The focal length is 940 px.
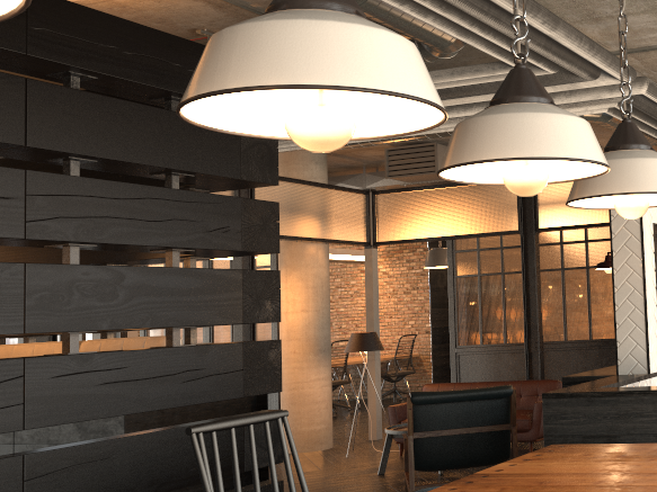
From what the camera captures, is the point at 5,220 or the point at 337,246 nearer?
the point at 5,220

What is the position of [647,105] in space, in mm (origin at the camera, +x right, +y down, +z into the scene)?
(2175, -1014, 6434)

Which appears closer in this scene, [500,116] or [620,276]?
[500,116]

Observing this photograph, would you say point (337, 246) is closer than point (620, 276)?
No

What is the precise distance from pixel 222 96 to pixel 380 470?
7.01 m

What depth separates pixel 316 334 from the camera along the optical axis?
10350 mm

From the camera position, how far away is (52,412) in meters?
4.57

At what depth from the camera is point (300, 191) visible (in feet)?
33.0

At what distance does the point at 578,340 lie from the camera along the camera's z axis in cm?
1047

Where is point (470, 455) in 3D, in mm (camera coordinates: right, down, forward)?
(927, 1433, 6510)

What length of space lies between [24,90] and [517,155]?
3.20 metres

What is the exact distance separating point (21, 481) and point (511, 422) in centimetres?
310

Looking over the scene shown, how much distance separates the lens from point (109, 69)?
4.90 m

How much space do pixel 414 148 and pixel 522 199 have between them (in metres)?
1.23

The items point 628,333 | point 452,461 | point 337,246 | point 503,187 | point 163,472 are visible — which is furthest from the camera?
point 337,246

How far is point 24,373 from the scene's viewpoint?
14.7 feet

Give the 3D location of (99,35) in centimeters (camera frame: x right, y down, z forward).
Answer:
(-97, -96, 487)

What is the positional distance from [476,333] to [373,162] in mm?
2322

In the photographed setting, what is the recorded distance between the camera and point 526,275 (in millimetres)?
9768

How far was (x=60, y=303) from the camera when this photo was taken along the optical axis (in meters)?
4.63

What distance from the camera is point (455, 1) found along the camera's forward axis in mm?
4342

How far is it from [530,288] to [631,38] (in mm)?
4095

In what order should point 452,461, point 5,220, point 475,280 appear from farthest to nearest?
point 475,280 → point 452,461 → point 5,220
